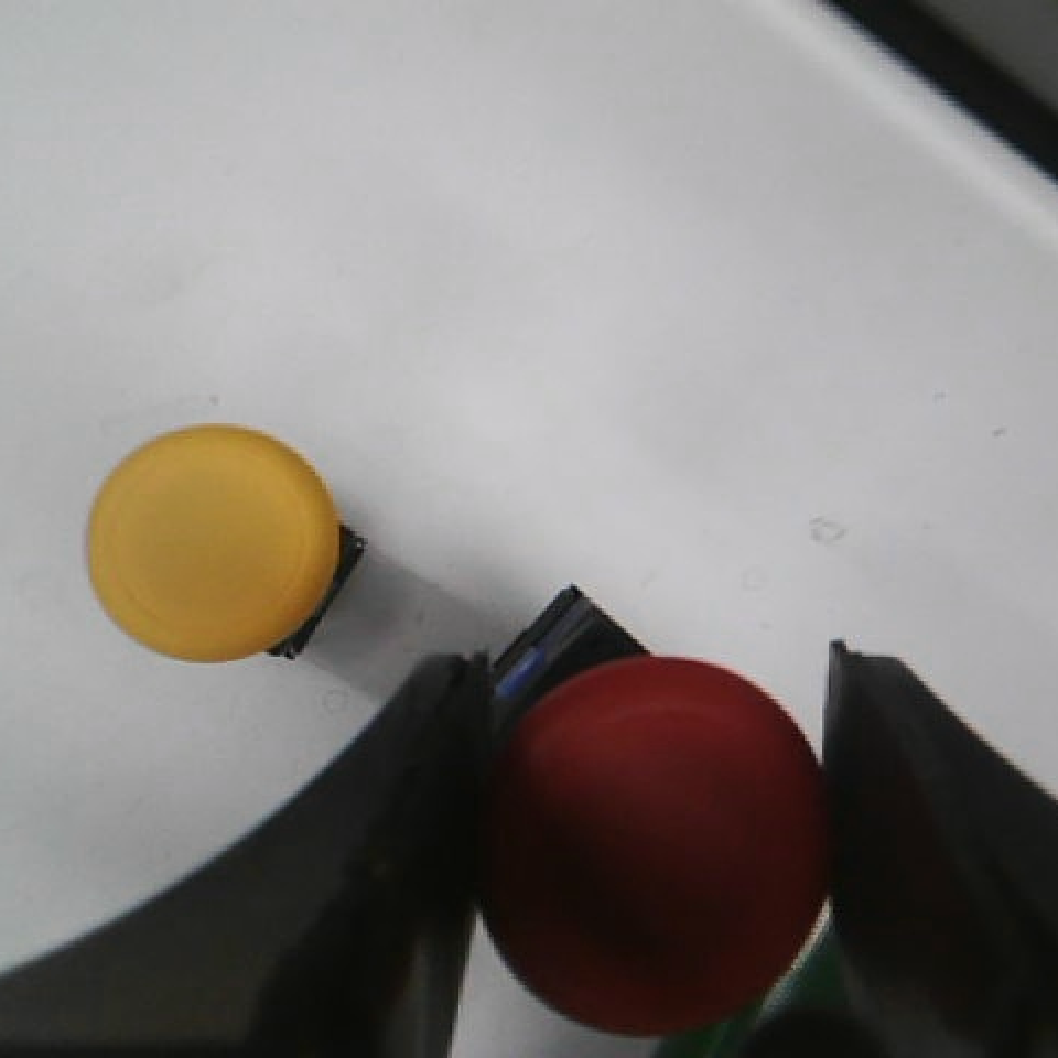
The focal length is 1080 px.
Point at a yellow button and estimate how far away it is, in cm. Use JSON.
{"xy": [217, 530], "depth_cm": 17.4}
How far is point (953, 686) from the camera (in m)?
0.284
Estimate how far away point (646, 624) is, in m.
0.266
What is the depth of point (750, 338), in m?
0.280
